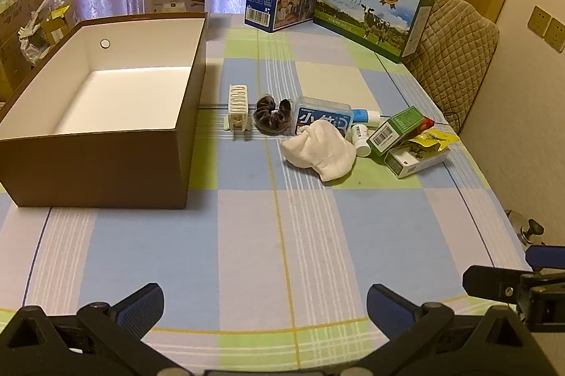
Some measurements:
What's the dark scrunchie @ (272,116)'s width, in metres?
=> about 0.055 metres
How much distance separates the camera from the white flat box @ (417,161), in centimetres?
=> about 41.4 centimetres
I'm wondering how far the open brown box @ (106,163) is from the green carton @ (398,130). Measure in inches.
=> about 14.1 inches
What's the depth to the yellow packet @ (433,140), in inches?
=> about 16.1 inches
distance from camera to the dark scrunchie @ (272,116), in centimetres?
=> about 43.4 centimetres
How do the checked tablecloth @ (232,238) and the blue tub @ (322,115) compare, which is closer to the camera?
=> the checked tablecloth
